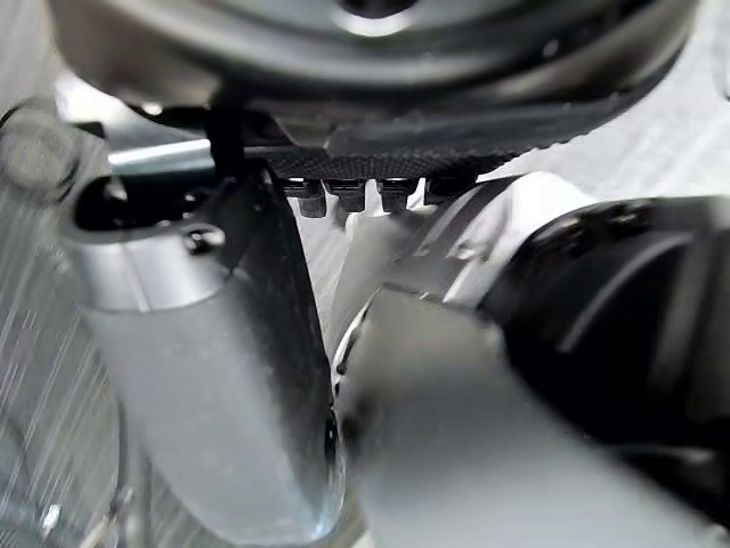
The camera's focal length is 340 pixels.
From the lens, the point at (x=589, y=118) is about 5.2 cm away.
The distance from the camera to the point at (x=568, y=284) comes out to 7.7 cm.
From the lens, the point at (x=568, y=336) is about 7.1 cm away.
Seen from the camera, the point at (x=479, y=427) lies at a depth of 6.6 cm.
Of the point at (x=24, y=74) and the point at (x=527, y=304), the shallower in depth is the point at (x=527, y=304).
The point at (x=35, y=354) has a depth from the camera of 73.7 cm.
